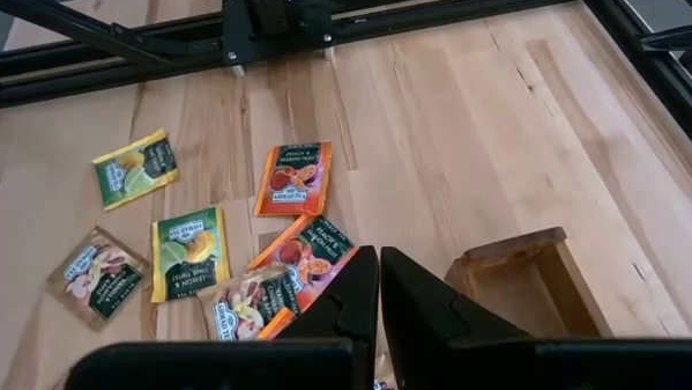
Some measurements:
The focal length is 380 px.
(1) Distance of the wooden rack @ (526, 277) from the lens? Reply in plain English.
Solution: Roughly 11.4 in from the viewpoint.
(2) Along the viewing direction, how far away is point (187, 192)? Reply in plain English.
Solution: The camera is 14.1 in from point (187, 192).
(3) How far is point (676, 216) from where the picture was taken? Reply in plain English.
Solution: Close to 12.2 in.
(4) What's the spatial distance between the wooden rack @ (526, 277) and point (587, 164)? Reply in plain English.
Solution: 5.2 in or so.
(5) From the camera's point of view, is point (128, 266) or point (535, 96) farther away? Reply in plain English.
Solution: Point (535, 96) is the more distant one.
